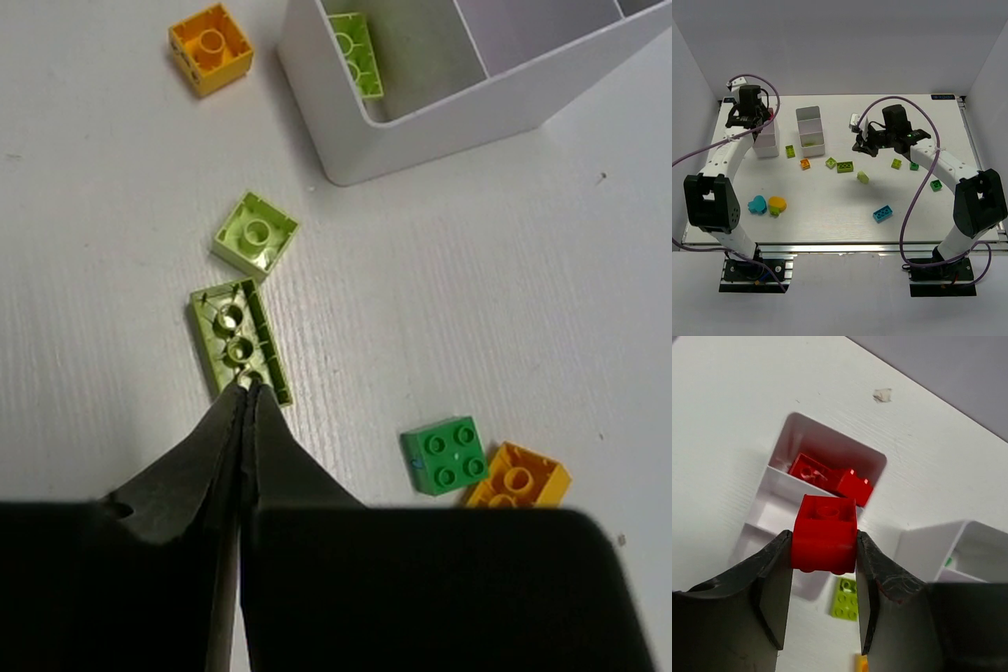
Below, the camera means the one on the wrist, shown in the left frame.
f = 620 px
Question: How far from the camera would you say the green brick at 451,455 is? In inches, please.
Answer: 12.2 inches

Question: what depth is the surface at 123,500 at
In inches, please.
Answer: 3.1 inches

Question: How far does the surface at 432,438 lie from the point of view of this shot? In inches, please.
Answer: 12.0 inches

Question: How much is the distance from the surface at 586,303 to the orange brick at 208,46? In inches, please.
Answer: 9.9 inches

